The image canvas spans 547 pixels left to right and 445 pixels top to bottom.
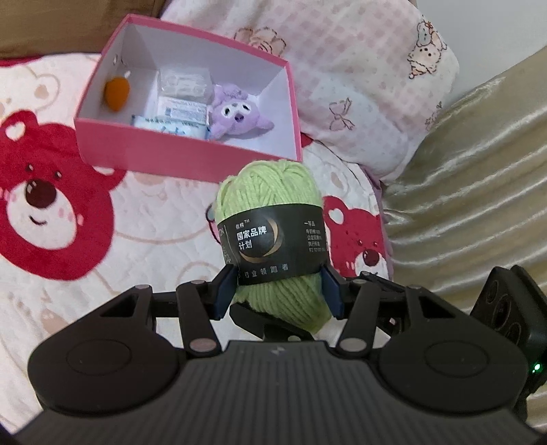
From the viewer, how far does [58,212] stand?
0.229 meters

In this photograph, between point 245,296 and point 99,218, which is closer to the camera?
point 245,296

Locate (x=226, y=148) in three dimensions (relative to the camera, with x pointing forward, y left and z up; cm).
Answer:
(27.7, 5.6, 7.0)

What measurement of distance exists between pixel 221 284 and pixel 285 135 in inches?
11.62

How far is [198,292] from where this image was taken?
100 millimetres

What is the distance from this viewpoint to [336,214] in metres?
0.481

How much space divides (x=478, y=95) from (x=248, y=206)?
0.919 metres

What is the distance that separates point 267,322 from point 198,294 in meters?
0.055

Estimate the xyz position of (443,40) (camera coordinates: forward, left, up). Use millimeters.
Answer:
(376, -368, 376)

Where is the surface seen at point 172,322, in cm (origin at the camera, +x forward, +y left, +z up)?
(26.8, 12.5, -13.4)

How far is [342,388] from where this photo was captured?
4.5 centimetres

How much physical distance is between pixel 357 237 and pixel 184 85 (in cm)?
41.9

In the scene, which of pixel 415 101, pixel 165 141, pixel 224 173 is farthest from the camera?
pixel 415 101

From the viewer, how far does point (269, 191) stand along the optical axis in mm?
149

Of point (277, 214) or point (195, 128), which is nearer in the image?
point (277, 214)

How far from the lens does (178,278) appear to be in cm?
29.5

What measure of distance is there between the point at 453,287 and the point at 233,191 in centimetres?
74.2

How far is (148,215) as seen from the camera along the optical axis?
30.3cm

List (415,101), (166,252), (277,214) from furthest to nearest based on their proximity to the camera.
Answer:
(415,101) → (166,252) → (277,214)

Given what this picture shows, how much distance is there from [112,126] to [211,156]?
0.122 meters

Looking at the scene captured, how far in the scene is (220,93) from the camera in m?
0.388

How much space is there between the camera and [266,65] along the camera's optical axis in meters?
0.388

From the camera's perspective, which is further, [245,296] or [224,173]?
[224,173]
